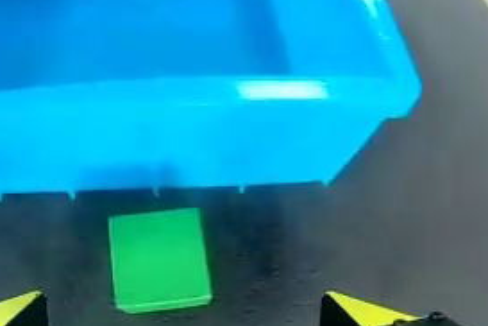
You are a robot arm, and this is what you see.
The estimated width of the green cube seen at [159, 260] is 3 centimetres.
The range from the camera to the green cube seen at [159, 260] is 12 centimetres.
